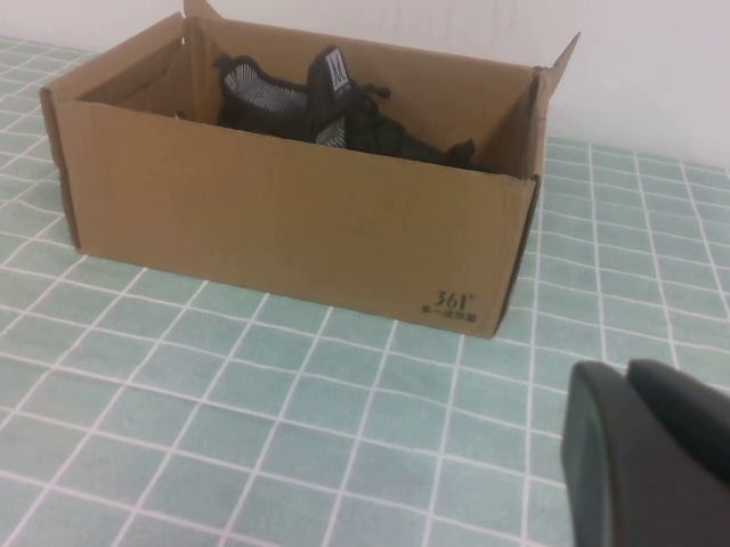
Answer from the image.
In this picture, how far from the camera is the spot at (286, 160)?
16.7 in, roughly.
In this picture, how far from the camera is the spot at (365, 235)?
17.5 in, roughly.
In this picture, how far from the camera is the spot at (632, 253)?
22.8 in, roughly.
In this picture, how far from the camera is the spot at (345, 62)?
23.3 in, roughly.
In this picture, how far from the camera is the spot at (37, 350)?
17.2 in, roughly.
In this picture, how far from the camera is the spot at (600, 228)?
23.9 in, roughly.
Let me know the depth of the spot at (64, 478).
Approximately 14.1 in.
